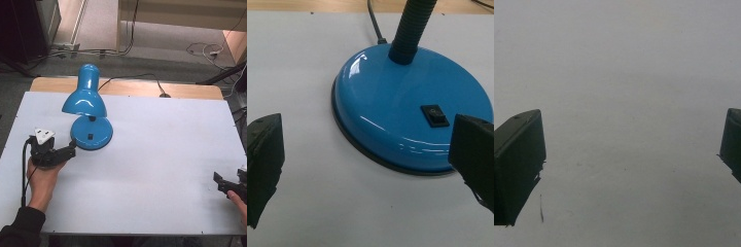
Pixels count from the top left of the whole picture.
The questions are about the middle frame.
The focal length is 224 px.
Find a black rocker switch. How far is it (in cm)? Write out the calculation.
Pixel: (434, 114)
Endpoints: (429, 105), (441, 127)
Span in the image = sqrt((441 - 429)**2 + (127 - 105)**2) = 25 px
True span ~ 2.0 cm
Depth = focal length * true span / span in the image = 224 * 2.0 / 25 = 17.9 cm
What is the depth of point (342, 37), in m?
0.271
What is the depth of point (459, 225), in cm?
14.5
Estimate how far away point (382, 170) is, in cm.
16.5
